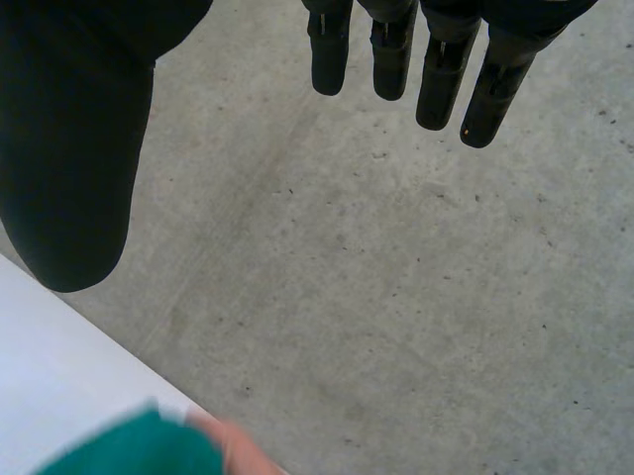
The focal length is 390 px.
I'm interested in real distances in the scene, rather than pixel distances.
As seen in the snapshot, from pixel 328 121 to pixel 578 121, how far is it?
17.32 inches

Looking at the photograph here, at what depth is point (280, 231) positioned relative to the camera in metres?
0.726

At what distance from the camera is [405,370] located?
68.1cm

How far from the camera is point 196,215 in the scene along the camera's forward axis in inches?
29.41

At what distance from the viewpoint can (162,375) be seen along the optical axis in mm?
728

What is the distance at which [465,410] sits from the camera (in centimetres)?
66.5

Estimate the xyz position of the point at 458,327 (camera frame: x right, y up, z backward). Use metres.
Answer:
(0.251, -0.161, -0.676)

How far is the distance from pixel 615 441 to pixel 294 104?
801 mm

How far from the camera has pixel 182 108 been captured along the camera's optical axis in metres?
0.767

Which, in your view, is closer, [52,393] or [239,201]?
[52,393]

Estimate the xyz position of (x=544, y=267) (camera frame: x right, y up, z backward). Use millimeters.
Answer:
(397, -58, -667)

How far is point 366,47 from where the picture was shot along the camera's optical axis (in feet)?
2.411

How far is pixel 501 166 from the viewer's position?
68.8 centimetres

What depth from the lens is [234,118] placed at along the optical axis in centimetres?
75.4

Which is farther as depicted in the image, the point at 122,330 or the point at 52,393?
the point at 122,330

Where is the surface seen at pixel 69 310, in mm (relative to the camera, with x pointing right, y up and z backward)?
(-469, -146, -744)

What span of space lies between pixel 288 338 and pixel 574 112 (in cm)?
64.7

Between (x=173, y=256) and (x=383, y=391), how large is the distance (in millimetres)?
459

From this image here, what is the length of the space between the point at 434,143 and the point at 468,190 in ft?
0.338

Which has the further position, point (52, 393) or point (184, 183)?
point (184, 183)

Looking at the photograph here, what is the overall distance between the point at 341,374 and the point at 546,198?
0.474 meters
